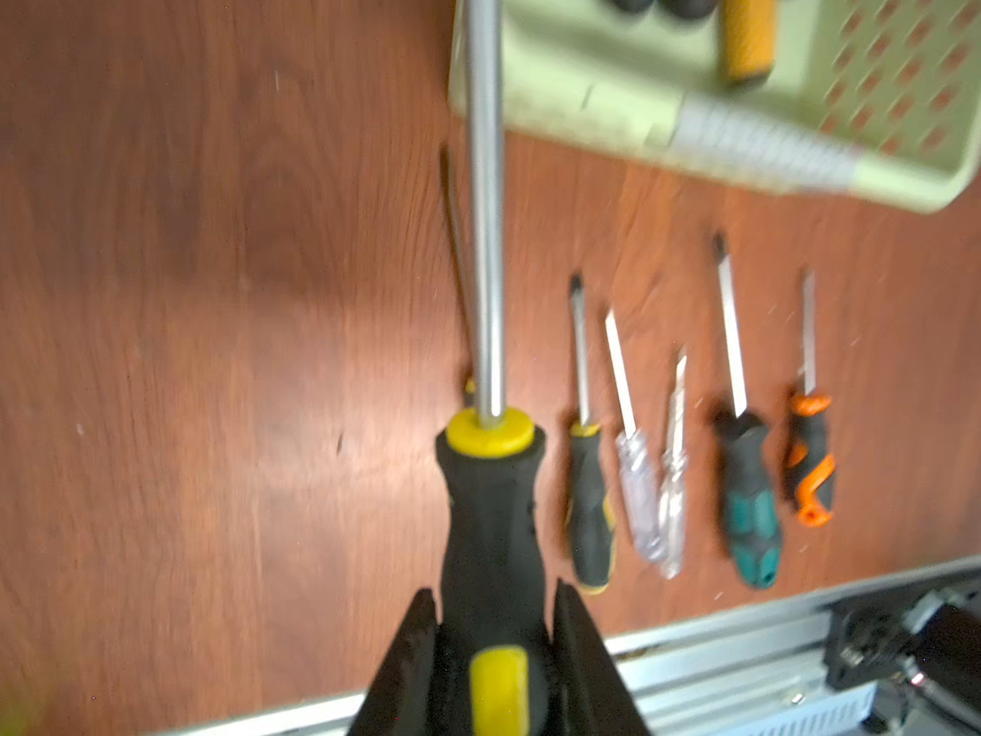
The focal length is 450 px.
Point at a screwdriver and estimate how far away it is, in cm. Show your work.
Pixel: (752, 527)
Opposite edges: (715, 235), (759, 588)
Span in the image = sqrt((759 - 715)^2 + (588 - 235)^2) = 356 px
Actual span: about 20.4 cm
Distance = focal length * actual span / span in the image = 450 * 20.4 / 356 = 25.8 cm
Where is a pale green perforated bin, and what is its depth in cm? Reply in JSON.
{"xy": [868, 115], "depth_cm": 21.6}
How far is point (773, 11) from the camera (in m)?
0.21
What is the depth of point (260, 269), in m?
0.18
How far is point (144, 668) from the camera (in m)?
0.20
